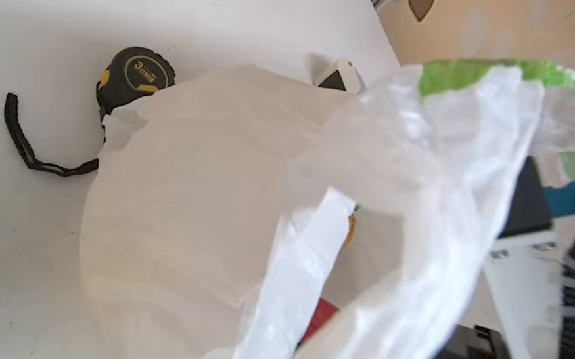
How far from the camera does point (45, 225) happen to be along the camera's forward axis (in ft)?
0.97

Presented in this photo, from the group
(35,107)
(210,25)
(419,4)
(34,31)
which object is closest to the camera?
(35,107)

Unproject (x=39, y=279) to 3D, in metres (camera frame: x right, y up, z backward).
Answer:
(-0.170, -0.064, -0.279)

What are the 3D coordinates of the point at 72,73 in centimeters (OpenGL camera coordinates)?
(-18.6, 8.5, -36.1)

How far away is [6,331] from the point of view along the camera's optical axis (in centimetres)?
25.6

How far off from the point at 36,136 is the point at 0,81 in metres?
0.05

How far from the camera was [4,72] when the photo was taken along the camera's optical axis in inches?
12.75

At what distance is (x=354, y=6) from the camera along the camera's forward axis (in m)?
0.71

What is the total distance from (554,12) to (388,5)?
0.27m

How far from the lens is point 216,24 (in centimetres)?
49.8

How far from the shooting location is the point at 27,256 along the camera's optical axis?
0.28 metres

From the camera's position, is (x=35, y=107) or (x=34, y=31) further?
(x=34, y=31)

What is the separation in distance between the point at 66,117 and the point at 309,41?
349 millimetres

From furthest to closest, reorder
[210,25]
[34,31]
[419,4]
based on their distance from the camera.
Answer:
[419,4] > [210,25] > [34,31]

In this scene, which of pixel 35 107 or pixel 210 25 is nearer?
pixel 35 107

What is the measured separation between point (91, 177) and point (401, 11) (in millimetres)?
638

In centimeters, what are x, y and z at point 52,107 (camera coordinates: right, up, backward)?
(-19.1, 5.5, -33.6)

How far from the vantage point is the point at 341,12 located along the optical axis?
680mm

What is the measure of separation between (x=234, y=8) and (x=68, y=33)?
8.47 inches

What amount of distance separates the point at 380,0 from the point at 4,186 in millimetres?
686

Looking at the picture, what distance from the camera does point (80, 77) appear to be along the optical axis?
0.36 meters

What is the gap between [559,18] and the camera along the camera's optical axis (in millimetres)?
626
